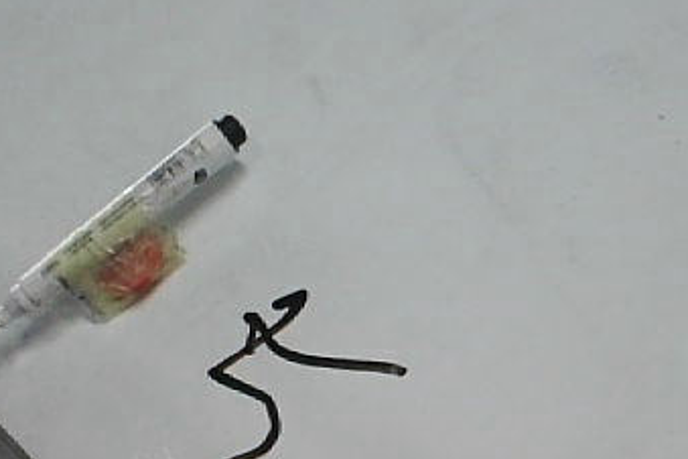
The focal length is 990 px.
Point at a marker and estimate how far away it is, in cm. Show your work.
Location: (112, 258)
Edges: (99, 213), (155, 283)
Size in pixels = √((155 - 99)² + (283 - 213)²) = 90 px
Actual size ≈ 3.5 cm
Distance from the camera = focal length × actual size / size in pixels = 990 × 3.5 / 90 = 38.5 cm
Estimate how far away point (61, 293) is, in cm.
41.2
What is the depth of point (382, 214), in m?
0.371
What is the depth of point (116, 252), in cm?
39.1
